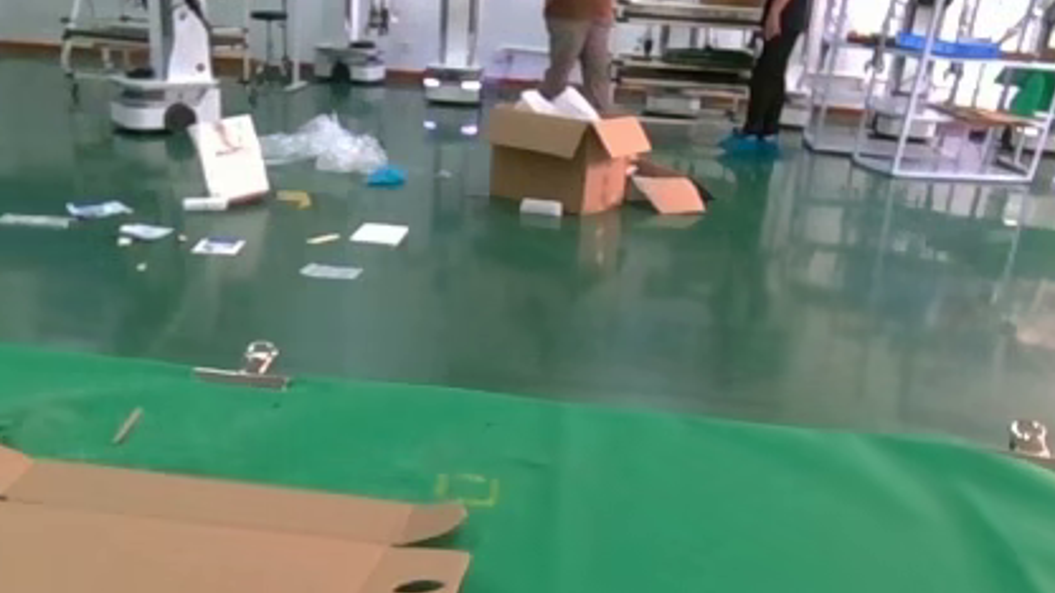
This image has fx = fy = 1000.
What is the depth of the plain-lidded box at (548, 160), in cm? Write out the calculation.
Actual size ≈ 59.0 cm
Opposite edges: (493, 156), (627, 168)
Size in pixels = sqrt((627 - 493)^2 + (168 - 156)^2) = 135 px
Depth = focal length * actual size / size in pixels = 1000 * 59.0 / 135 = 437.0 cm
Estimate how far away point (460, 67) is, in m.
6.234
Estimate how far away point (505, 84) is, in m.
6.264
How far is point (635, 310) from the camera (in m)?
3.352
